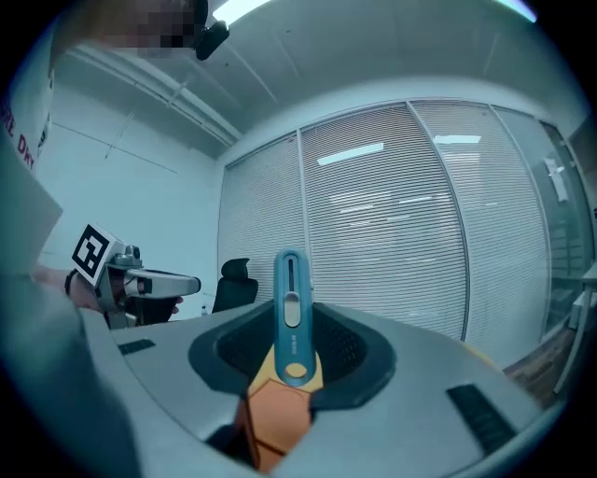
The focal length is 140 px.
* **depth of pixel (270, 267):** 46.2 in
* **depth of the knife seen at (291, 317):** 3.6 in
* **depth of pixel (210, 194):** 67.8 in
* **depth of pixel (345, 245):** 36.9 in
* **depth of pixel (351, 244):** 36.3 in
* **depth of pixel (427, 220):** 28.4 in
